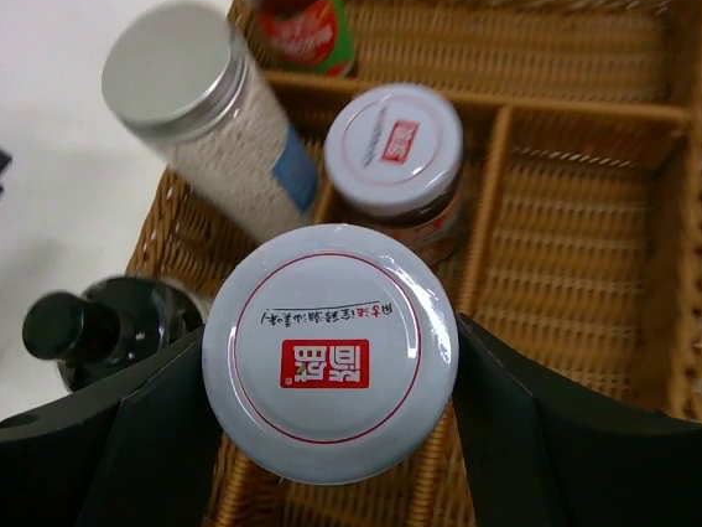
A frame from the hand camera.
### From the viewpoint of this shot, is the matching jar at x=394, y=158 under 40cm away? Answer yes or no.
Yes

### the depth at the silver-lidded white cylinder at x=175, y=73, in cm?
~18.4cm

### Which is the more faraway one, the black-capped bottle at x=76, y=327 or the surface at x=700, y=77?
The surface at x=700, y=77

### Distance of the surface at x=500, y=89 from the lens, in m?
~0.317m

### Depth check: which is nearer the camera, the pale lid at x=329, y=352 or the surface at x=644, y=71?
The pale lid at x=329, y=352

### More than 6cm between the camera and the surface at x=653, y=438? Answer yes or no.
No

